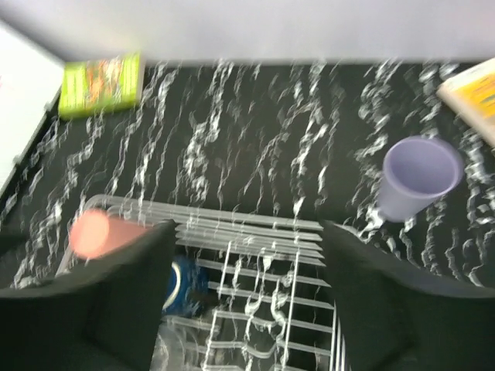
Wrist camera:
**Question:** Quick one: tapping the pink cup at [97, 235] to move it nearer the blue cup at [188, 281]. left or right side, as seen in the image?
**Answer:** left

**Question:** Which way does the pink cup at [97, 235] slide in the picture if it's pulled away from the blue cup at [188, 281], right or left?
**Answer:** left

